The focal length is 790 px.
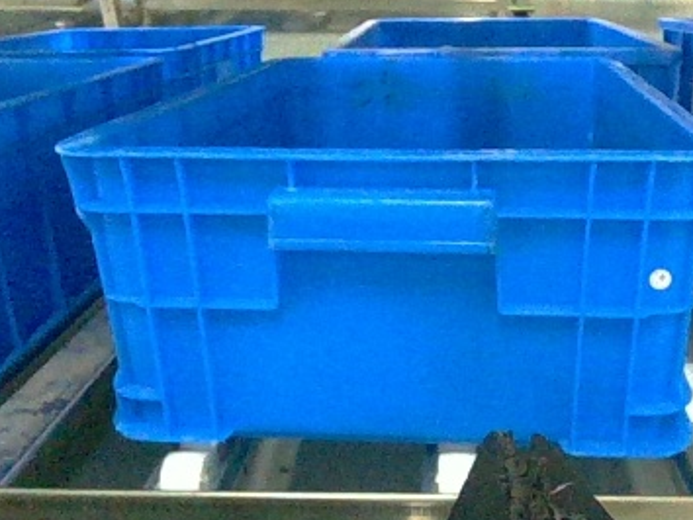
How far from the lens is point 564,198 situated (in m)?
0.35

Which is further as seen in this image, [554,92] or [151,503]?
[554,92]

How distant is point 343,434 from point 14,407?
177mm

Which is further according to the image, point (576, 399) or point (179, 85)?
point (179, 85)

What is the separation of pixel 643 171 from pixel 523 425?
0.14 meters

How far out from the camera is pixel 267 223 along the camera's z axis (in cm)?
37.4

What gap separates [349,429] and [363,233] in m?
0.12

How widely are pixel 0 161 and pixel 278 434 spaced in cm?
25.3

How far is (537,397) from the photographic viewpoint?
1.278 ft

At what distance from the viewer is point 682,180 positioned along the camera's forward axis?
0.34m

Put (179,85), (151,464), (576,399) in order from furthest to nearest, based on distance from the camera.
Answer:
(179,85) > (151,464) > (576,399)

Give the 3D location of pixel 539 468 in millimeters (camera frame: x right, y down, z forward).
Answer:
(22, 24, 88)

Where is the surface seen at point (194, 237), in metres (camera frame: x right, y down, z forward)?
(-0.071, -0.010, 0.384)

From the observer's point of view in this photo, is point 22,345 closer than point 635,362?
No

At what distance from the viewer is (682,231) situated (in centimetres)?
34.6

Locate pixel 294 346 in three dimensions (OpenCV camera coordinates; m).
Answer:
(-0.026, 0.044, 0.400)

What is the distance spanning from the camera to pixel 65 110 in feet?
1.98

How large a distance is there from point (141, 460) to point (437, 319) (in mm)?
191

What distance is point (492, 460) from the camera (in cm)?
9.0

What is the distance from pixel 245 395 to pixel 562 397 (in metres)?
0.16

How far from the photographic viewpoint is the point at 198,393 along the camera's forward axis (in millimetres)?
419

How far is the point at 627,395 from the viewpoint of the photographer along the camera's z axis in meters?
0.38

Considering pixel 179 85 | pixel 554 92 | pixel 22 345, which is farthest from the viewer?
pixel 179 85
